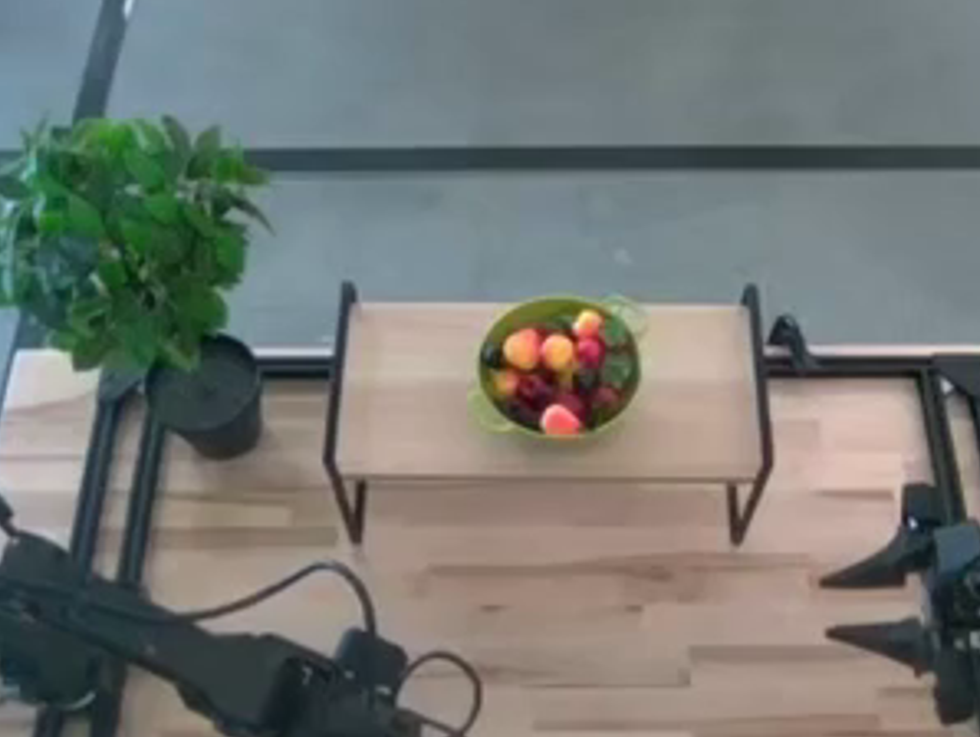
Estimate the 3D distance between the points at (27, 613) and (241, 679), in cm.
15.3
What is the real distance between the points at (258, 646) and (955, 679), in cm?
50.7
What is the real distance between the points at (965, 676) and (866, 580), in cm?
12.1
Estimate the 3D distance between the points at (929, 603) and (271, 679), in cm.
50.8
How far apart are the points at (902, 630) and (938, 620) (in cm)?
3.0
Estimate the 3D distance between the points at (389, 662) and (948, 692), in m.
0.46
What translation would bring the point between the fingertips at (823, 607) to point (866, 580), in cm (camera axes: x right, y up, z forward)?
3.7, 2.1, 0.8
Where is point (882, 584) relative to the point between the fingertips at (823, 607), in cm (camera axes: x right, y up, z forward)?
5.3, 1.8, 1.5
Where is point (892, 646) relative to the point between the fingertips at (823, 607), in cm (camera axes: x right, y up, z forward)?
4.8, -2.9, -2.2
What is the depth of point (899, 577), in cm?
85.4
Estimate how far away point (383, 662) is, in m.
0.94
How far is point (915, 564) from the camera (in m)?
0.84
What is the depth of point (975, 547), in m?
0.75
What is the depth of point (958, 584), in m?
0.76
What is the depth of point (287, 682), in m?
0.78
